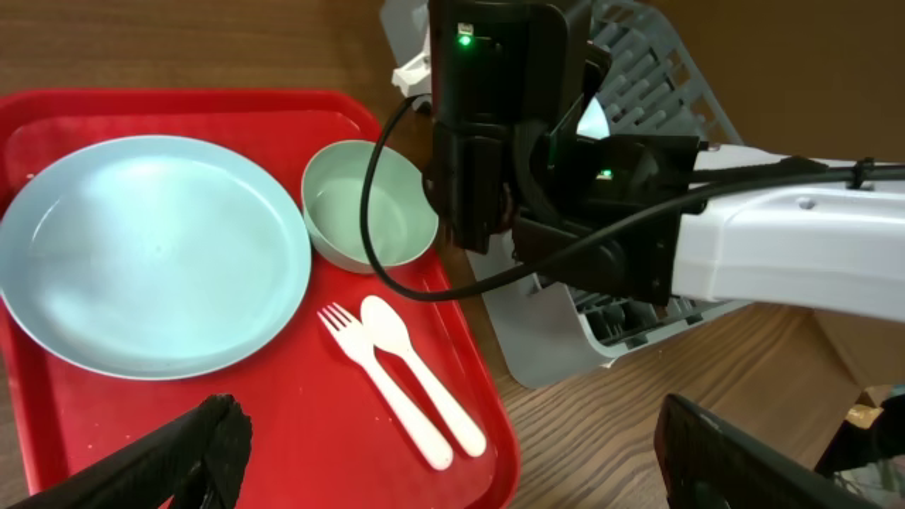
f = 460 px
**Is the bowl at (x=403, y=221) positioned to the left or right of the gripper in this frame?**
left

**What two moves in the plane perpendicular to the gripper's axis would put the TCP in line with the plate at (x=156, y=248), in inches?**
To line the gripper up with the plate at (x=156, y=248) in its own frame, it should move 8.4 inches to the left and 2.6 inches down.

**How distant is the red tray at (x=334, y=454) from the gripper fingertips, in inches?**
10.6 inches away.

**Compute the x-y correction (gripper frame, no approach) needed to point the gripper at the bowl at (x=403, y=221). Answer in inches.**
The in-plane displacement from the gripper axis to the bowl at (x=403, y=221) amounts to 1.8 inches to the left and 3.6 inches down.

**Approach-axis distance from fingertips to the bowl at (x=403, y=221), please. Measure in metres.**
0.334 metres in the pointing direction.

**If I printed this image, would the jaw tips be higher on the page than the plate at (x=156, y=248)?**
No.

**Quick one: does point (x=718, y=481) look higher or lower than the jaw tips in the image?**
In the image, point (x=718, y=481) appears lower than the jaw tips.

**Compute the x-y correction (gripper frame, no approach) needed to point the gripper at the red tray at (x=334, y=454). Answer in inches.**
Move the gripper 3.3 inches to the left and 7.9 inches down.

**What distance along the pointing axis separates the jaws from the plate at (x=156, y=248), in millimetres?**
About 225 millimetres along the axis.

